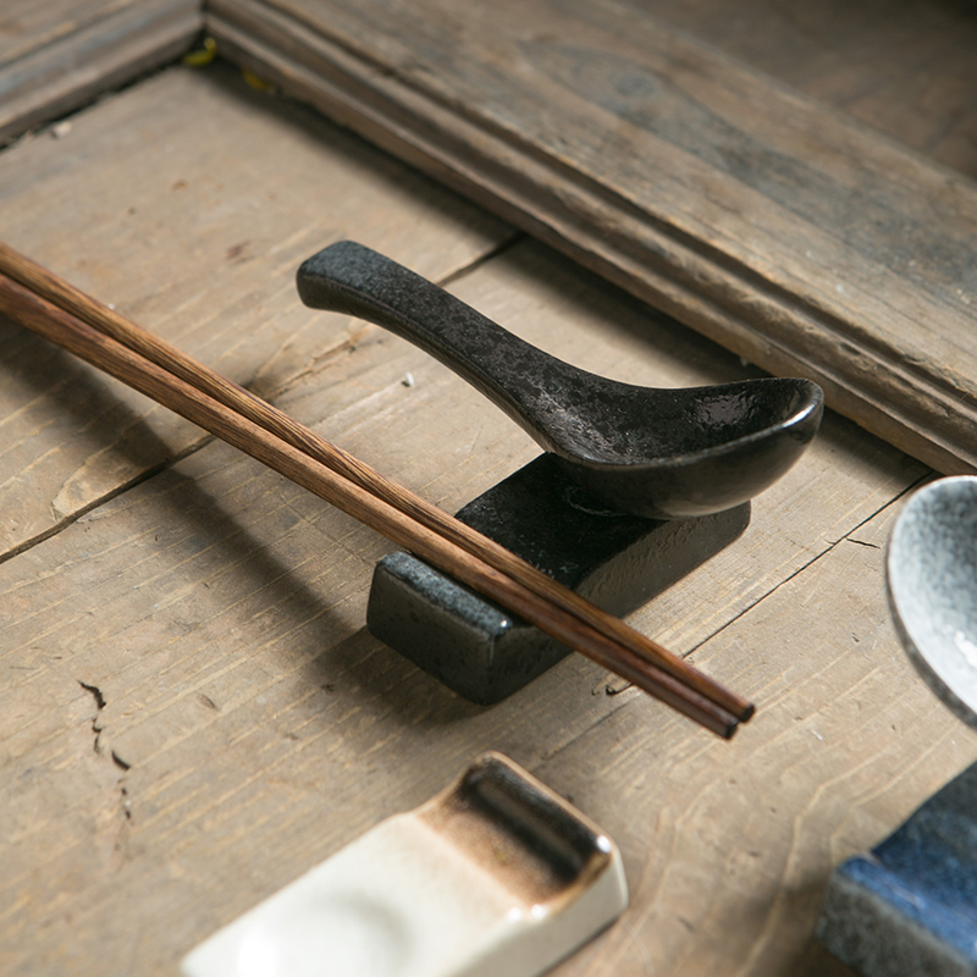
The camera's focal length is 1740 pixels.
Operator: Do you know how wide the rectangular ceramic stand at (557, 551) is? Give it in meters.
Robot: approx. 0.04 m
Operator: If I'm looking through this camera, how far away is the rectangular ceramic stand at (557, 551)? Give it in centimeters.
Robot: approx. 41 cm
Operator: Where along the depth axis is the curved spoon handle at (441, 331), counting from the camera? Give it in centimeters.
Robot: approx. 43 cm
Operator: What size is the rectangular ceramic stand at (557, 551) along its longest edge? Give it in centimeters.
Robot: approx. 9 cm
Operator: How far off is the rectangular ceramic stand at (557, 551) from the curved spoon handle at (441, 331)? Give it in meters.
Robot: approx. 0.07 m
